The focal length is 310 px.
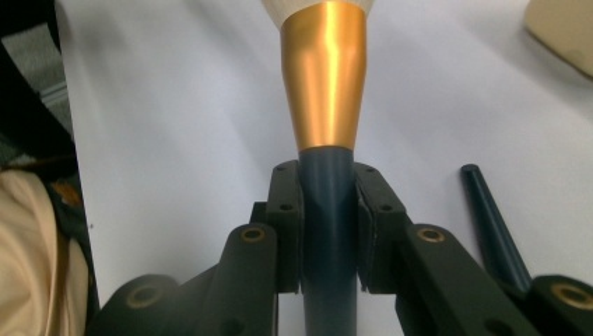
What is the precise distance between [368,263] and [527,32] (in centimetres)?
24.0

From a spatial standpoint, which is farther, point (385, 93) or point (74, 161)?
point (74, 161)

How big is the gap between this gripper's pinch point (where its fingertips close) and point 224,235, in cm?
8.3

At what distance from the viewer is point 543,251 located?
0.151m

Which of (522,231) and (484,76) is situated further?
(484,76)

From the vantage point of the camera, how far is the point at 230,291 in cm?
5.0

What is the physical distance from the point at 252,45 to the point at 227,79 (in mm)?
37

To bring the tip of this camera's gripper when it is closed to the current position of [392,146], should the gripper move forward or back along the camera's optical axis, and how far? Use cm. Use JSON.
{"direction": "forward", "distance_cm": 7.4}

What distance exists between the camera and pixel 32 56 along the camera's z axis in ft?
3.949

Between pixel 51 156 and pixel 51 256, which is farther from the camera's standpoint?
pixel 51 156

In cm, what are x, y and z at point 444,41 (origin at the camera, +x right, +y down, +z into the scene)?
(10.9, -9.2, 22.1)

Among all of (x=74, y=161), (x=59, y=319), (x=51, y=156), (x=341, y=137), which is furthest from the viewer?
(x=51, y=156)

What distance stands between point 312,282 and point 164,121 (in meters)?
0.177

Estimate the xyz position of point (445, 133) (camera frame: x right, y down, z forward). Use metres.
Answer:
(0.092, -0.021, 0.186)

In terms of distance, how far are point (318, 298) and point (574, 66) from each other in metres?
0.237

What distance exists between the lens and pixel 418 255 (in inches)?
2.37

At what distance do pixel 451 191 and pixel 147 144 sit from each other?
0.632 feet

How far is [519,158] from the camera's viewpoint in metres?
0.174

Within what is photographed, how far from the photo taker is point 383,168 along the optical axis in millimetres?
180

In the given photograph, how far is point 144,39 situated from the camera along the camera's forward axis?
255 mm

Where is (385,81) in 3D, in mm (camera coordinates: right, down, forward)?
(62, -59, 209)

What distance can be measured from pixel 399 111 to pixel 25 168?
0.392 metres

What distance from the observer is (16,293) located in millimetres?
220

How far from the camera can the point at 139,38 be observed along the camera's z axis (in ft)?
0.844

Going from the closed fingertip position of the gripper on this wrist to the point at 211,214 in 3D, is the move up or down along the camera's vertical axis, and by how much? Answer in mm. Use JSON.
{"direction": "down", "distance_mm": 21}

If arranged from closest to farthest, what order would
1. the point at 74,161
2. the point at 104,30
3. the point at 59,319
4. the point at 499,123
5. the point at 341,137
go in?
the point at 341,137, the point at 499,123, the point at 59,319, the point at 104,30, the point at 74,161

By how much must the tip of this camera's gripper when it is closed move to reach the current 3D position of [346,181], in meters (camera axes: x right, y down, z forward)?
(0.004, -0.003, -0.033)
